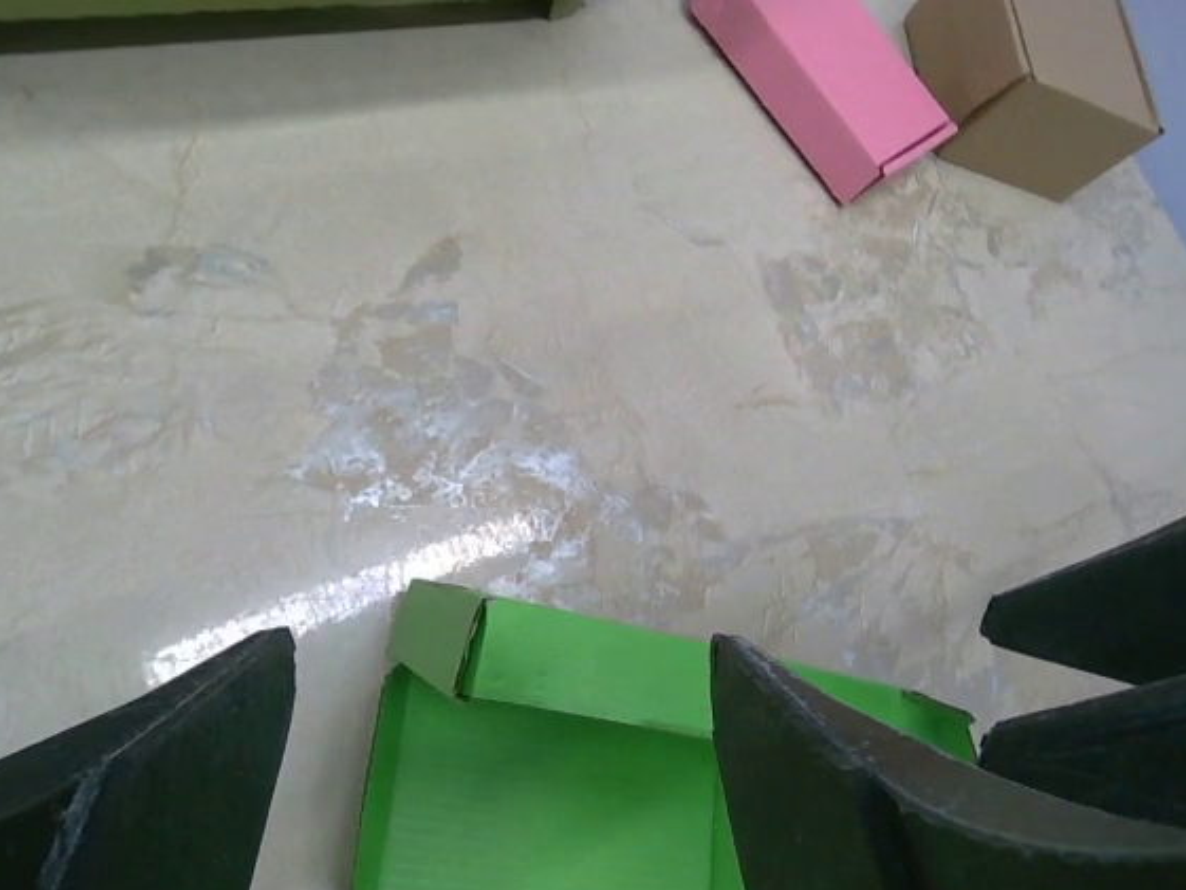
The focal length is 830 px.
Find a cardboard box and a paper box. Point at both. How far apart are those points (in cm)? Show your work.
Cardboard box: pixel (1041, 79), depth ≈ 41.8 cm
Paper box: pixel (546, 861), depth ≈ 25.9 cm
Difference across the image ≈ 41.8 cm
Depth difference = 41.8 - 25.9 = 15.9 cm
Distance = √(difference across the image² + depth difference²) = √(41.8² + 15.9²) = 44.7 cm
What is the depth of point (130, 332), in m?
0.256
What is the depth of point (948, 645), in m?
0.358
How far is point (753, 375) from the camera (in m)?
0.358
